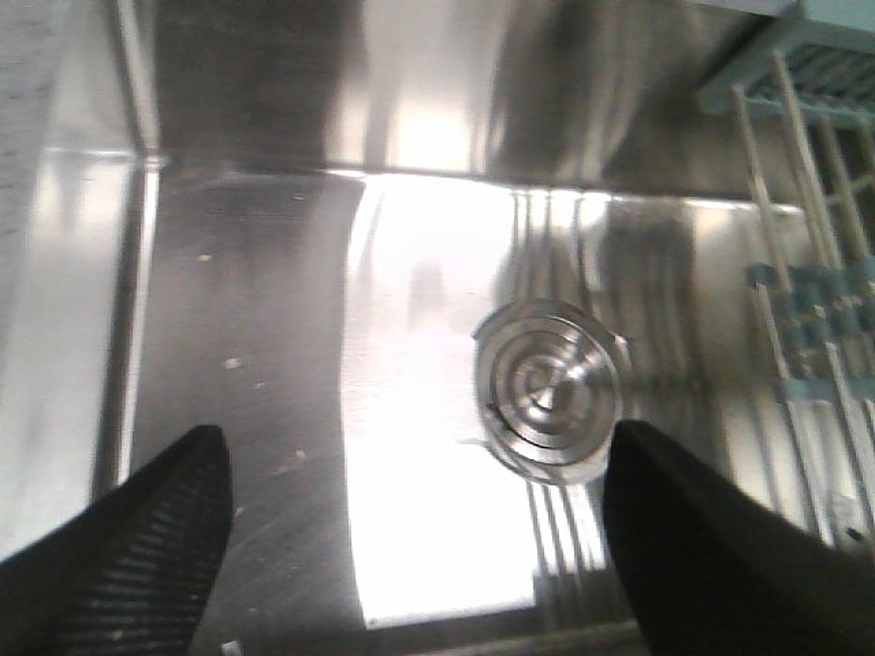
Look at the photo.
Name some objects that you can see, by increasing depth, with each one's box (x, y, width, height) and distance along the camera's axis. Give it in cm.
1. stainless steel sink: [0, 0, 811, 656], 45.8 cm
2. metal sink strainer: [474, 299, 155, 185], 48.8 cm

